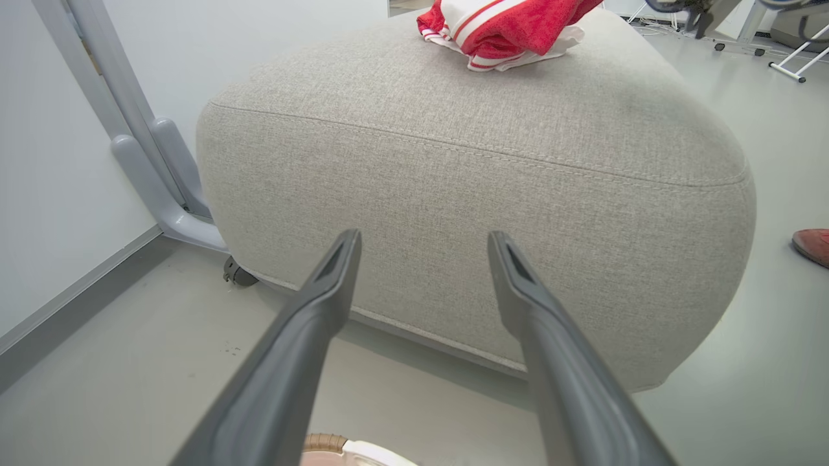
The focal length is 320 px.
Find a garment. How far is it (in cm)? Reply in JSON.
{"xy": [508, 33], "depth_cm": 24.9}
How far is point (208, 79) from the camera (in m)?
0.576
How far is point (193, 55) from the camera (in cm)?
54.0
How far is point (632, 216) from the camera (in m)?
0.215
